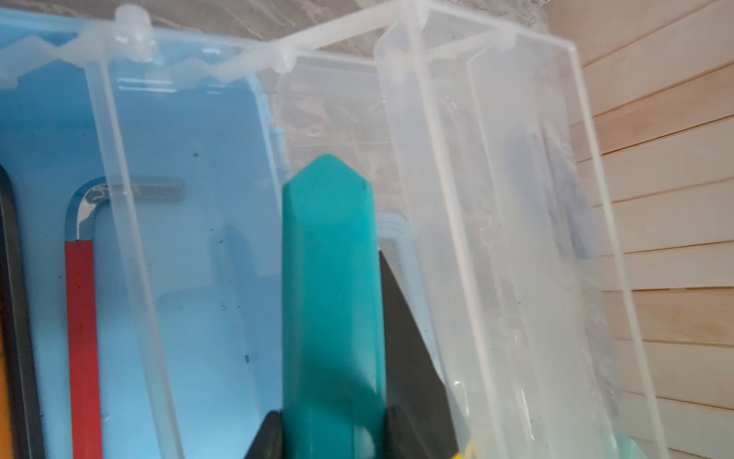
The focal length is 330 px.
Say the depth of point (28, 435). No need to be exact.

Point (28, 435) sits 0.12 m from the camera.

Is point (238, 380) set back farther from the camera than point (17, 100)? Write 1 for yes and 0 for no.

1

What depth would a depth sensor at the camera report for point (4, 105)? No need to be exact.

The scene depth at point (4, 105) is 0.11 m.

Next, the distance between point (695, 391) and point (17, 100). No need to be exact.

Straight-line distance, point (695, 391) to point (17, 100): 0.70 m.

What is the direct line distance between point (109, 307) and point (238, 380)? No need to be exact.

The direct distance between point (109, 307) and point (238, 380) works out to 0.07 m.

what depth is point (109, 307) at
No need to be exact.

From the viewpoint of this photo, point (109, 307) is 0.15 m away.

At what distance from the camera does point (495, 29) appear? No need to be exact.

Point (495, 29) appears at a camera distance of 0.15 m.

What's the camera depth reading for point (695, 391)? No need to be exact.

Point (695, 391) appears at a camera distance of 0.48 m.

